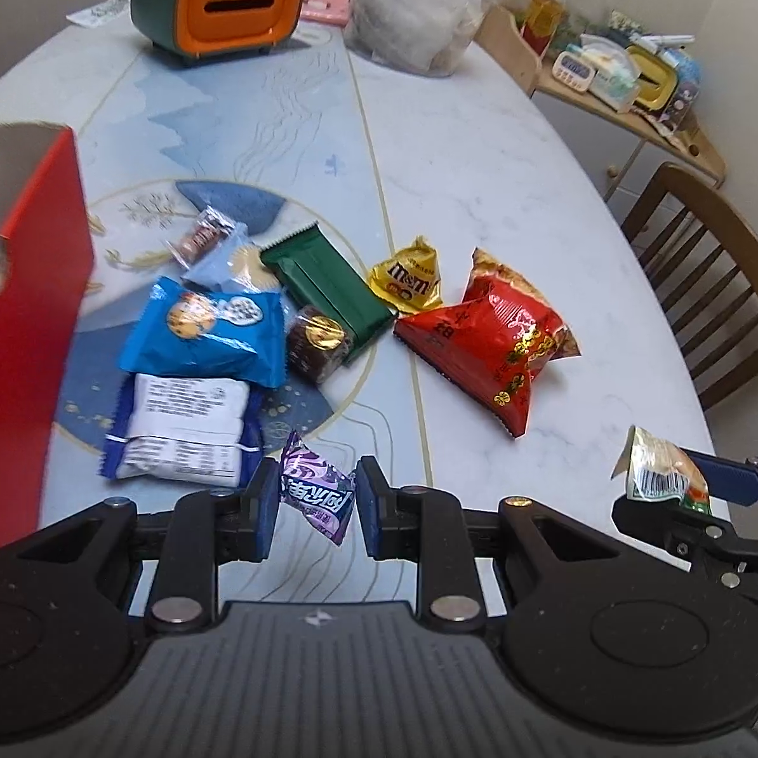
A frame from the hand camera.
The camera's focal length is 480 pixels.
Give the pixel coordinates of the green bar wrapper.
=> <325, 289>
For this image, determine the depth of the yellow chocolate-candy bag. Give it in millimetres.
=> 310 mm.
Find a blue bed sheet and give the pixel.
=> I can't answer that: there isn't a blue bed sheet in the photo.
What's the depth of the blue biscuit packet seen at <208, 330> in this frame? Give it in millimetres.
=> 248 mm.
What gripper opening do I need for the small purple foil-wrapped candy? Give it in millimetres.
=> 17 mm.
